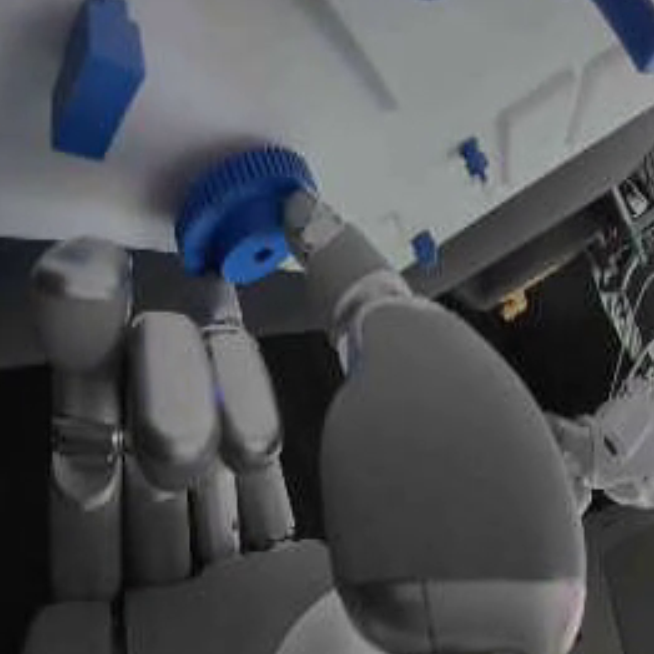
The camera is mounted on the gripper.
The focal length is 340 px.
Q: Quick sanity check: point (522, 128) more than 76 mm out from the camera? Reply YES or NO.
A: YES
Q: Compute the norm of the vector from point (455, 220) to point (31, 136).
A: ~318 mm
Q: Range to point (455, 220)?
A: ~307 mm
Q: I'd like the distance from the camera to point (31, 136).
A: ~66 mm
